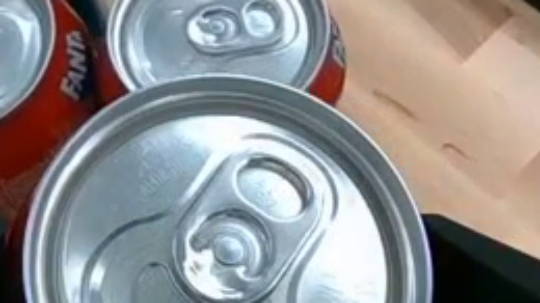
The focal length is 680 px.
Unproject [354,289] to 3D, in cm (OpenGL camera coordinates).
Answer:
(1.0, -1.8, -8.9)

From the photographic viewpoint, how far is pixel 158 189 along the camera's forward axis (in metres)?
0.090

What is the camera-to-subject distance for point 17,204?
17.9 cm

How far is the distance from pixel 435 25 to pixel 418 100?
45 mm

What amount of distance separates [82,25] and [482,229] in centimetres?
21.4

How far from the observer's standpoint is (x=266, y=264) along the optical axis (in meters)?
0.087

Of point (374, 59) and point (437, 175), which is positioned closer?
point (437, 175)

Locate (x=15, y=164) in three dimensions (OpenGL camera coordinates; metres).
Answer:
(-0.064, -0.003, -0.162)

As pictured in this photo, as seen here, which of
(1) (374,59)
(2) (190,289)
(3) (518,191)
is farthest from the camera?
(1) (374,59)

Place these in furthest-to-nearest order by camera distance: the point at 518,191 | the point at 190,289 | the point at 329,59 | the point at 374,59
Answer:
the point at 374,59 → the point at 518,191 → the point at 329,59 → the point at 190,289

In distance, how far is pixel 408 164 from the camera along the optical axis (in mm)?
331

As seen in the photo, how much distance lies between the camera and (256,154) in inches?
3.71

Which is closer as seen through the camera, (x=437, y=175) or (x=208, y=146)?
(x=208, y=146)

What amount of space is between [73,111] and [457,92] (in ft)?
0.750

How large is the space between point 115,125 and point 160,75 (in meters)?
0.068

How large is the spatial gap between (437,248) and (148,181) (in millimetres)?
42

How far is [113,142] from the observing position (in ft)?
0.304

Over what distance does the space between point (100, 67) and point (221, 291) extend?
0.324ft

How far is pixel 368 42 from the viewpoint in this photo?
35.8cm

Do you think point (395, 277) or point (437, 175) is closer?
point (395, 277)

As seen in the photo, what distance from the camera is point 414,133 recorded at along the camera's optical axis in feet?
1.108

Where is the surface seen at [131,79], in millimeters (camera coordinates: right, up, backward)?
(-33, 17, -159)

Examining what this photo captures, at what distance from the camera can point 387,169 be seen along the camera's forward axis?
0.096m
